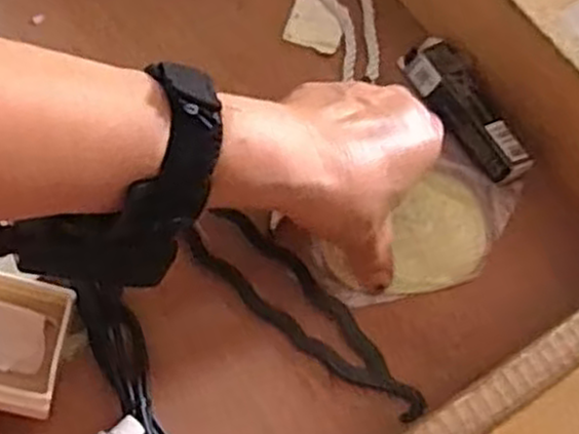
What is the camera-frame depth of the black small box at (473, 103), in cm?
44.7
